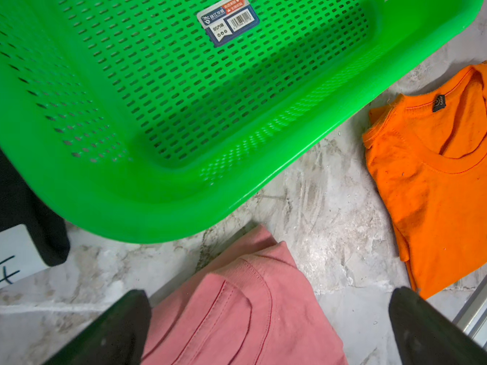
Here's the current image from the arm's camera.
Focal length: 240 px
Query: What translation of the gripper, in its own frame, lands the fingertips on the small dark label at pixel (x=439, y=103)?
Result: right: 0.205 m; up: 0.011 m; forward: 0.233 m
Query: How much must you move, and which ways, to put your fingers on the green basket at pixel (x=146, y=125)?
Result: left: 0.109 m; up: 0.018 m; forward: 0.138 m
Query: What's the distance between the gripper's fingertips and the pink t-shirt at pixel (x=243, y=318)?
Result: approx. 0.131 m
